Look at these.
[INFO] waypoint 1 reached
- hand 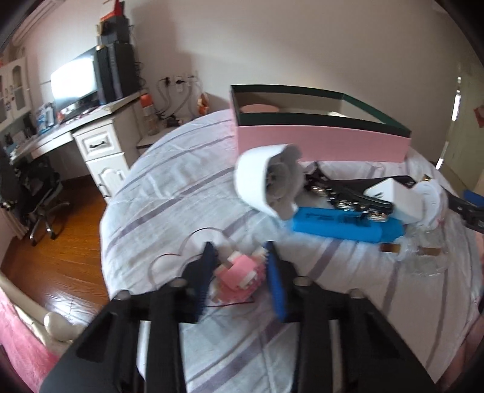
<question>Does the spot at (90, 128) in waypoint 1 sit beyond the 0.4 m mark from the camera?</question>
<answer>Yes</answer>
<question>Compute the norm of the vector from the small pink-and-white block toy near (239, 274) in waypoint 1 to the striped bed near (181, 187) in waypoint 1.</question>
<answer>Around 0.107 m</answer>
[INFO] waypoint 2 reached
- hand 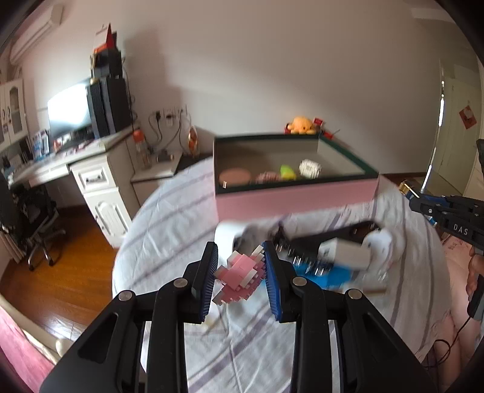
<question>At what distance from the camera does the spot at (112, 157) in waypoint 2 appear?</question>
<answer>Around 0.808 m</answer>
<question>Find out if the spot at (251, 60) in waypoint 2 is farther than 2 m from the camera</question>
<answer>No</answer>
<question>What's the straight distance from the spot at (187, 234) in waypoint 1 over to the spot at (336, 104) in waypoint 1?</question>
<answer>Around 0.450 m</answer>
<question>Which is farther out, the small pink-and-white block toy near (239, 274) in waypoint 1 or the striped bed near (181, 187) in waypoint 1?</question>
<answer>The striped bed</answer>
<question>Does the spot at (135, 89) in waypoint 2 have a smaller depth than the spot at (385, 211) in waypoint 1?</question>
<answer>No</answer>
